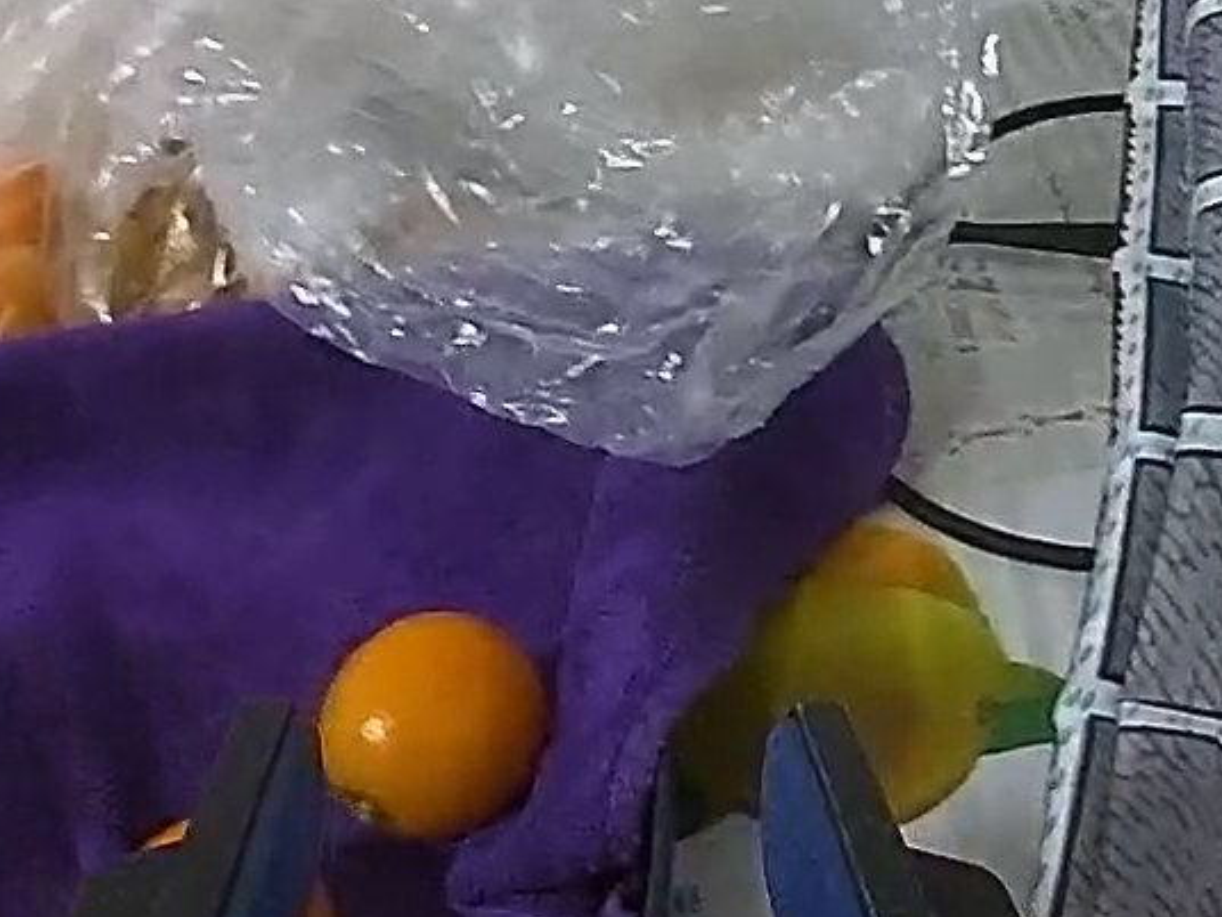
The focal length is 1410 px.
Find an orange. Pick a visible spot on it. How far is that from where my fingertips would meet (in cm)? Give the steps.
Where the fingertips would meet: at (549, 771), depth ≈ 12.9 cm
Orange: at (441, 708), depth ≈ 19.7 cm
Ahead = object depth - fingertip depth = 19.7 - 12.9 = 6.8 cm
Right of the fingertips ≈ -1.5 cm
Down from the fingertips ≈ 1.0 cm
Total distance = sqrt(ahead^2 + right^2 + down^2) = sqrt(6.8^2 + (-1.5)^2 + 1.0^2) = 7.0 cm
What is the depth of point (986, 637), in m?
0.223
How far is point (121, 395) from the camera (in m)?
0.293
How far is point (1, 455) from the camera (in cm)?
30.3
